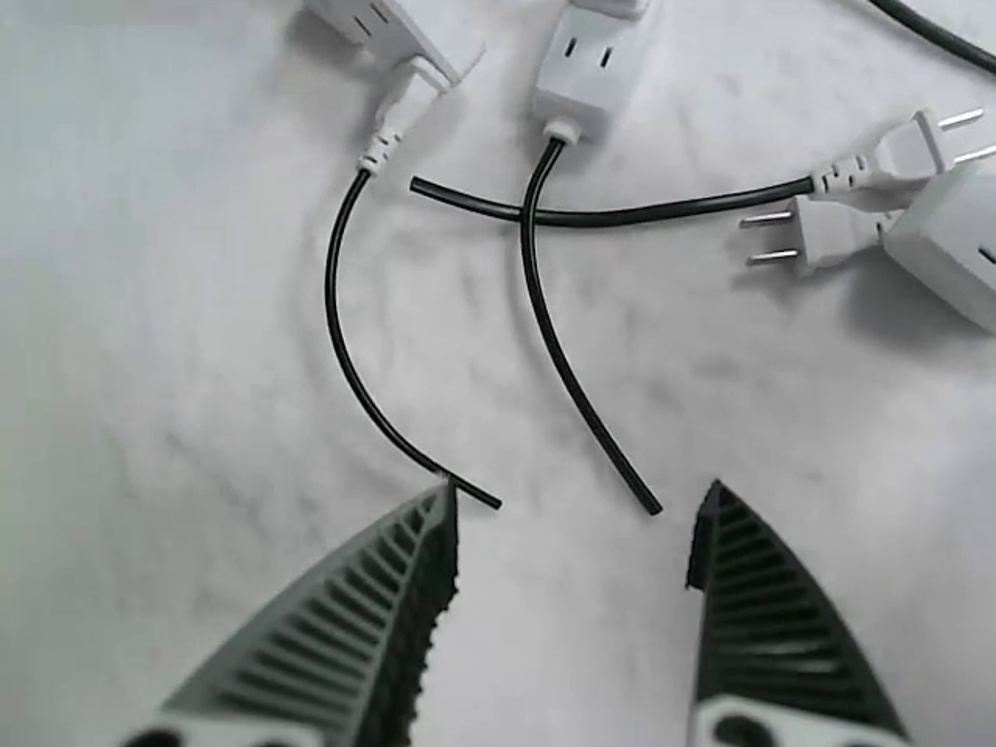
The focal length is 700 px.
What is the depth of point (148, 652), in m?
0.222
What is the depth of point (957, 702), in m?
0.195
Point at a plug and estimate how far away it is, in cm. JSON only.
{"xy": [596, 53], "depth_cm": 22.2}
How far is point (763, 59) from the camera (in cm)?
23.7
